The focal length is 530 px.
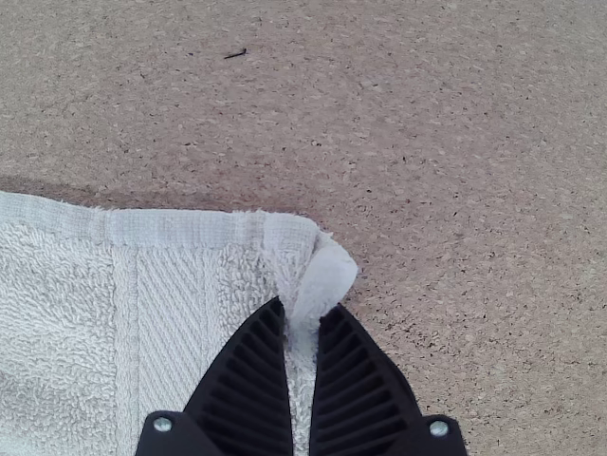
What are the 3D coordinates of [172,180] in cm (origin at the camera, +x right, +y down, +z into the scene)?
(-3.4, -1.5, 12.4)

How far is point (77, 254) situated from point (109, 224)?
1.3 cm

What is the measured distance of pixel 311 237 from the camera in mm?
123

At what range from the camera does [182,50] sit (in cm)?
12.4

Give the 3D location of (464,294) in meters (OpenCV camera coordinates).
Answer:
(0.038, 0.014, 0.124)

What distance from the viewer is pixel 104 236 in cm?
12.5

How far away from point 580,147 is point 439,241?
0.05 m

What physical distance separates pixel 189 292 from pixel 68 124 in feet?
0.19

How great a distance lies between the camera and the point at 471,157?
0.12 meters

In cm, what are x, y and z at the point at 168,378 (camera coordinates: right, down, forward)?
(-3.6, 3.5, 12.5)

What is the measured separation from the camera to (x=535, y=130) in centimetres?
12.4

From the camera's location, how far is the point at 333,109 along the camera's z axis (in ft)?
0.41

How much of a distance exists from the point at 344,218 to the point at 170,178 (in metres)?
0.04

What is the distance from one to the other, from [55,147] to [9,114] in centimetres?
2.2

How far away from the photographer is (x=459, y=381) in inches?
4.89

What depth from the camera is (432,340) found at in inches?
4.89

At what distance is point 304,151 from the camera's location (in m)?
0.12

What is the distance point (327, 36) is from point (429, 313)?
0.07 metres
